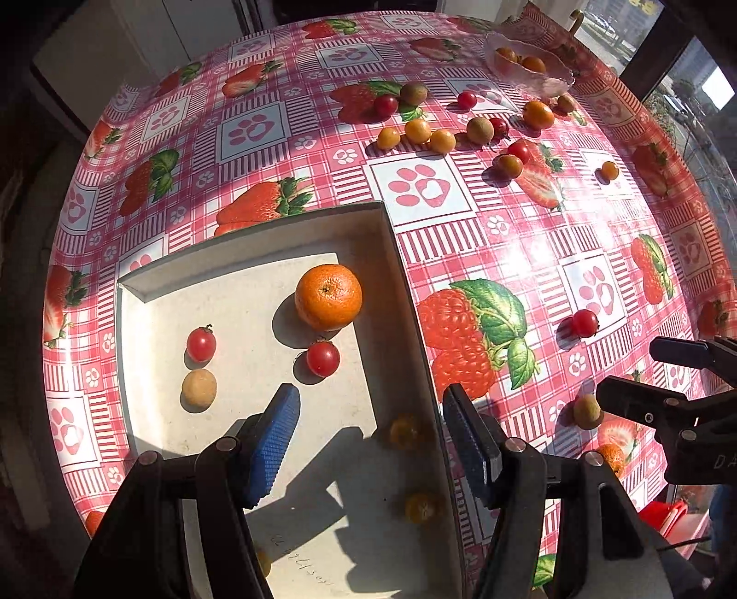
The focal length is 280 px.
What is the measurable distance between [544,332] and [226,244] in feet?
0.766

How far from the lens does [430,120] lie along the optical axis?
0.223m

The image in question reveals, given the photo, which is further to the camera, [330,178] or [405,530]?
[330,178]

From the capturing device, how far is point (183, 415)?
16.9 centimetres

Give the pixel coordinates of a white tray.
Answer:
[387, 258]

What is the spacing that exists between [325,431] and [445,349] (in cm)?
9.5

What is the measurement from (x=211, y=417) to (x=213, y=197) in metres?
0.181

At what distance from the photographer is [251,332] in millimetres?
181

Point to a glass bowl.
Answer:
(548, 81)

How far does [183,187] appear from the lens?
21.0 cm

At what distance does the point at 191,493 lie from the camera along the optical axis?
2.25 inches

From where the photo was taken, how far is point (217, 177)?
0.690 feet

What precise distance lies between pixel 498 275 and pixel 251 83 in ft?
1.175

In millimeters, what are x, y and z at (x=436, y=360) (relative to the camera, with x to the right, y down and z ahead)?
(43, 30, 181)

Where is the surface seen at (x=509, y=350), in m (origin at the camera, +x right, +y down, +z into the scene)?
(0.097, 0.025, 0.182)

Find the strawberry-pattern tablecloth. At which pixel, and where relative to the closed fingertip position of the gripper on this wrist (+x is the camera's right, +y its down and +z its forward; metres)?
[530, 240], offset (0.130, -0.095, 0.069)

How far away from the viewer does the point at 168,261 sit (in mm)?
160

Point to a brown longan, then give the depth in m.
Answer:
(199,388), 0.153 m

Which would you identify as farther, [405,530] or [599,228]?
[599,228]

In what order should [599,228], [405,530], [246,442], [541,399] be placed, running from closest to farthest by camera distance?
[246,442]
[405,530]
[541,399]
[599,228]

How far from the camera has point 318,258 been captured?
192mm
